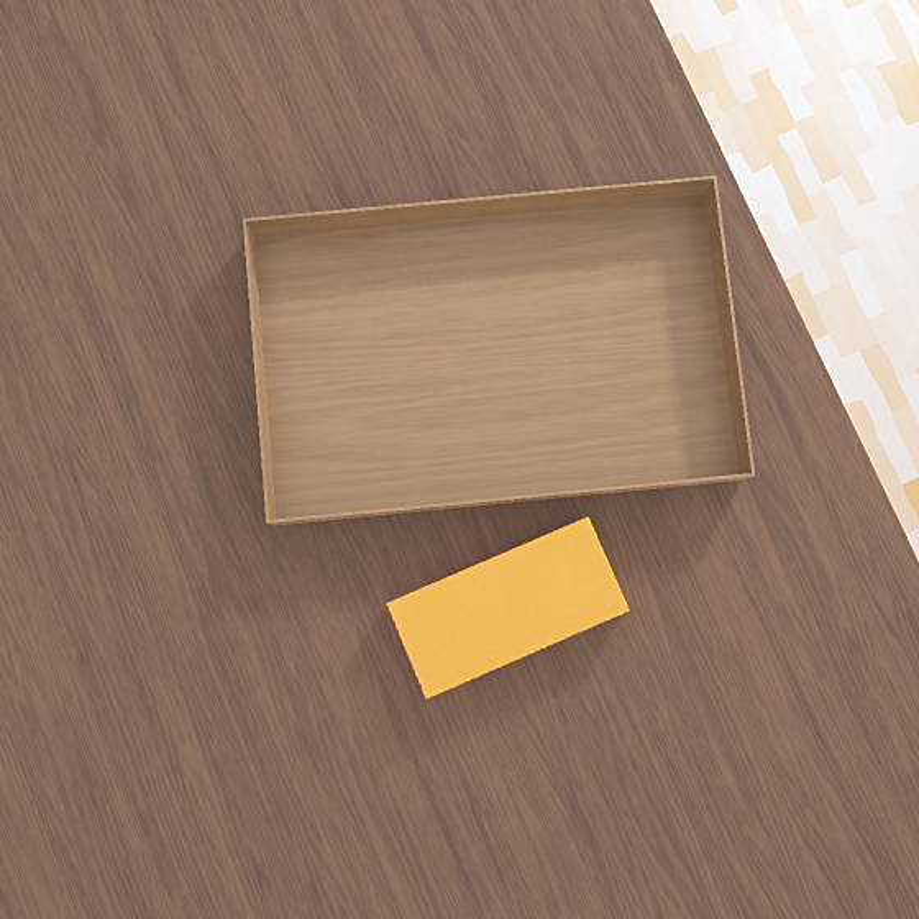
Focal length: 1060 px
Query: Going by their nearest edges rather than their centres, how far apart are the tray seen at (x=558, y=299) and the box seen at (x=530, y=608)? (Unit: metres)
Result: 0.017
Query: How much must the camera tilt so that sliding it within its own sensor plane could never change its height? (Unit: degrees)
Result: 7
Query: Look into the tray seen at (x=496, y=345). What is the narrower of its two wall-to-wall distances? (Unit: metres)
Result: 0.214
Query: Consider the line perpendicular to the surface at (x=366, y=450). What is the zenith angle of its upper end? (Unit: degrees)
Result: 0
